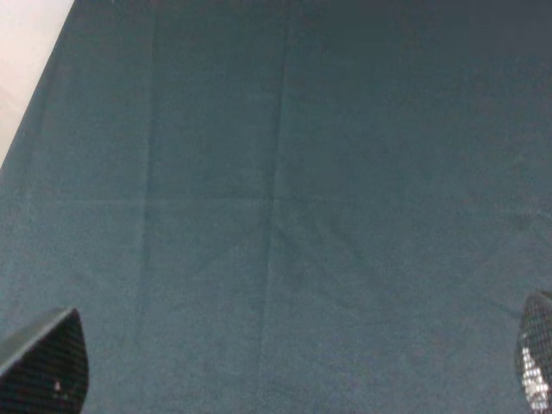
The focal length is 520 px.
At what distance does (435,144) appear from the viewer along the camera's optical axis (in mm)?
432

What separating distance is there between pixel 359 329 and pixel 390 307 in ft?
0.089

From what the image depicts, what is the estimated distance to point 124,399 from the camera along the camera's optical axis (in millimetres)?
329

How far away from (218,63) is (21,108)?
0.617 feet

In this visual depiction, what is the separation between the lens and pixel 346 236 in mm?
388

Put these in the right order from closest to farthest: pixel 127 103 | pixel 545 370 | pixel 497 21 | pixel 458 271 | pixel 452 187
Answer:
1. pixel 545 370
2. pixel 458 271
3. pixel 452 187
4. pixel 127 103
5. pixel 497 21

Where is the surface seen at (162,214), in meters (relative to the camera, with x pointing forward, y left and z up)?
(0.402, 0.086, -0.008)

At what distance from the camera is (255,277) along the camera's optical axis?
0.372 metres

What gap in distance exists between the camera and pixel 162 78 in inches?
18.87

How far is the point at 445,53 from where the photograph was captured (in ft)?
1.604

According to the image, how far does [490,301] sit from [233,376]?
0.180 m

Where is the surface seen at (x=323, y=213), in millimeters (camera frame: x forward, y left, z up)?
(399, -37, -7)

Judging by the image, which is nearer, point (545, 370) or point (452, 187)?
point (545, 370)

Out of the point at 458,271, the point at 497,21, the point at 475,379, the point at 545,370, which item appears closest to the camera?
the point at 545,370

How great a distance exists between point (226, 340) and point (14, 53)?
0.374 metres

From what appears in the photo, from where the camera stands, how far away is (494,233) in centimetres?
38.7

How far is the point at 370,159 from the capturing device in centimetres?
42.6

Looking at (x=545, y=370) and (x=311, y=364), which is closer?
(x=545, y=370)

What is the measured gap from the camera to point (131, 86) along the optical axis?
1.558 ft

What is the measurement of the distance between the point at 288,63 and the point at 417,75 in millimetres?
118

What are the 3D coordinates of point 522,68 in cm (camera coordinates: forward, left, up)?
(47.7, -22.2, 12.2)

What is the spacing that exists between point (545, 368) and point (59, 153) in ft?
1.351

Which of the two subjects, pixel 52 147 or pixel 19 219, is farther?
pixel 52 147
